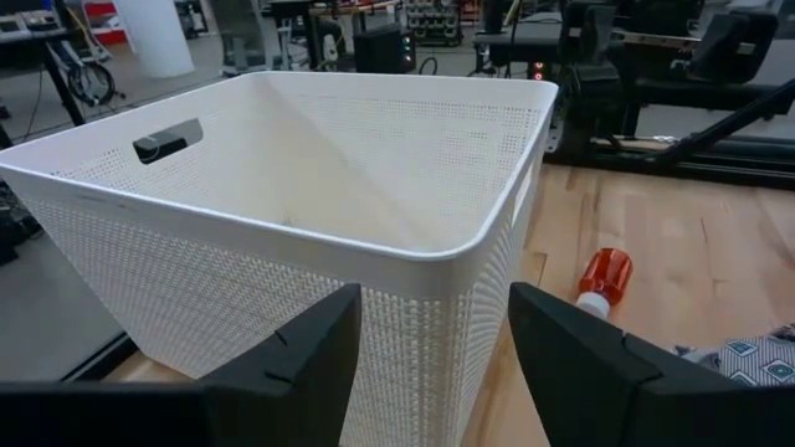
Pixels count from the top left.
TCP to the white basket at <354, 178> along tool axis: 40 cm.
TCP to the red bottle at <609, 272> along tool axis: 28 cm.
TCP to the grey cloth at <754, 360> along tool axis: 12 cm.
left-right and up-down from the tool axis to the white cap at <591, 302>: Right by 17 cm, then down by 15 cm.
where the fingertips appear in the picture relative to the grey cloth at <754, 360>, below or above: Above.
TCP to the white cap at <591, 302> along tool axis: 24 cm.
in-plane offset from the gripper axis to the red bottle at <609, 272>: Right by 21 cm, then down by 13 cm.
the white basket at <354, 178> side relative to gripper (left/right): Left.
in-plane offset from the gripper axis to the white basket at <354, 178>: Left by 7 cm, then down by 6 cm.
